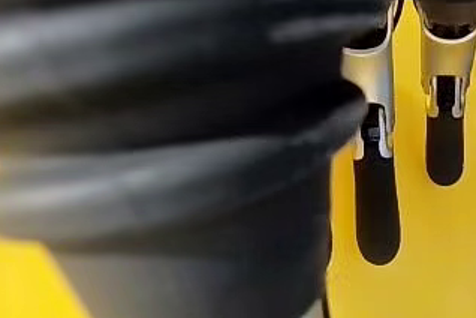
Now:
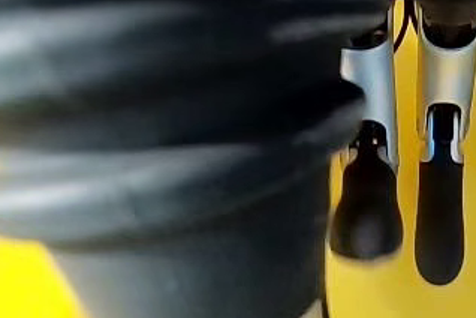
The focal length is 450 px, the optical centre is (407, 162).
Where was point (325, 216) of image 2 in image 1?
on the gripper
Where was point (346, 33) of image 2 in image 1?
on the gripper
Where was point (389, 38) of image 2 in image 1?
on the gripper
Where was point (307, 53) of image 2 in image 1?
on the gripper
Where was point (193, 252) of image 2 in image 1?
on the gripper
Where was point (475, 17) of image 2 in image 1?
on the gripper
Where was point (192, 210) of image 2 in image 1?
on the gripper
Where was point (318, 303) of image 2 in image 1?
on the gripper
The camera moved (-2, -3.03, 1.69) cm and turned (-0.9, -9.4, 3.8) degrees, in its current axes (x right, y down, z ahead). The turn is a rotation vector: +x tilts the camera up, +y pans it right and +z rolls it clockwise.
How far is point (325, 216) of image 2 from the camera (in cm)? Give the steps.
Match in image 1: it moves with the camera, so can't triangulate
Estimated depth ≈ 6.5 cm
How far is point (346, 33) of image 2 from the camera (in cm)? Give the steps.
Match in image 1: it moves with the camera, so can't triangulate
Estimated depth ≈ 6.0 cm
